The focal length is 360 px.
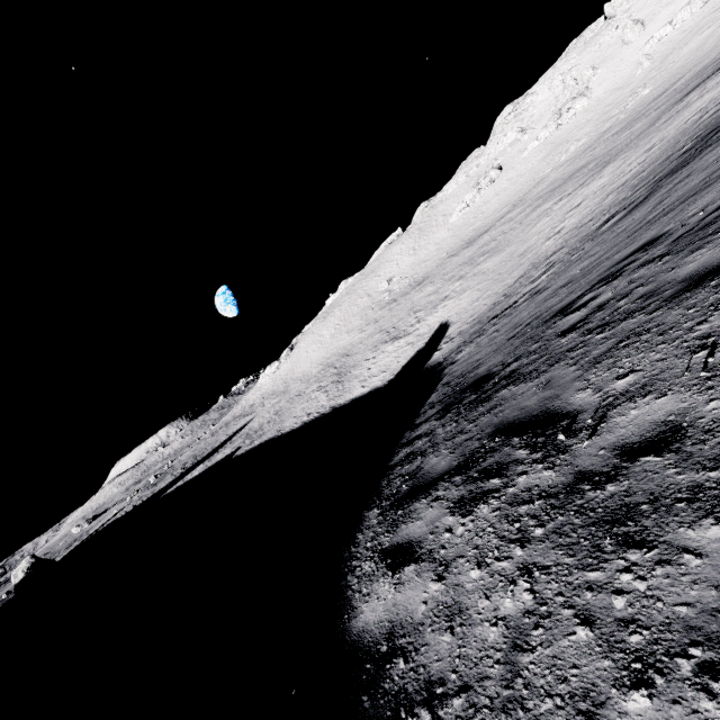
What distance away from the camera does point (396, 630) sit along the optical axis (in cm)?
265

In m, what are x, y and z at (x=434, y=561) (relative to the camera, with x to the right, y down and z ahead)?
(0.63, 1.70, 3.03)

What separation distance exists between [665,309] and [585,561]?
3260 mm

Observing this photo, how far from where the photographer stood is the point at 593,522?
2.24 metres

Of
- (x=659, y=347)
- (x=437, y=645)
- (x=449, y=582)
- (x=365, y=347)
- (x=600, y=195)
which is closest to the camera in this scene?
(x=437, y=645)

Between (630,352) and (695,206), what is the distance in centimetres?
556

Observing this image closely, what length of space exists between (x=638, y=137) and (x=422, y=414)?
31.5 metres

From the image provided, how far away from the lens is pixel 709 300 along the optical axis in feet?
11.2

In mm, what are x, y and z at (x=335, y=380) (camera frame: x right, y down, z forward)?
(-3116, 2681, 46375)

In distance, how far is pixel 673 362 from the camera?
3.03 meters

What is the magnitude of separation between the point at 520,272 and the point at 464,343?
28.7ft

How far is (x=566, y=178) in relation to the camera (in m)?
39.9

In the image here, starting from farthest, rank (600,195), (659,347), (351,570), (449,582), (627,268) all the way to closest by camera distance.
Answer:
(600,195) > (627,268) > (351,570) > (659,347) > (449,582)

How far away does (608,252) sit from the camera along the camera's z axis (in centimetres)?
1015

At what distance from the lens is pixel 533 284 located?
18109mm

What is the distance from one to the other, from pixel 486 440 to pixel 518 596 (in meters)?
2.36

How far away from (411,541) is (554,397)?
2214mm

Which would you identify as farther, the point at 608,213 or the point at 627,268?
the point at 608,213

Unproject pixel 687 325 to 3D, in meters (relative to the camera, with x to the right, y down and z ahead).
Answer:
(3.03, -0.32, 3.32)

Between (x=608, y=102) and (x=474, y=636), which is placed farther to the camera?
(x=608, y=102)

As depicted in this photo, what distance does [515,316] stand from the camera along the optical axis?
1403cm

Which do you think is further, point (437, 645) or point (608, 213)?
point (608, 213)

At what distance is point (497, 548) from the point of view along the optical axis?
2.63m
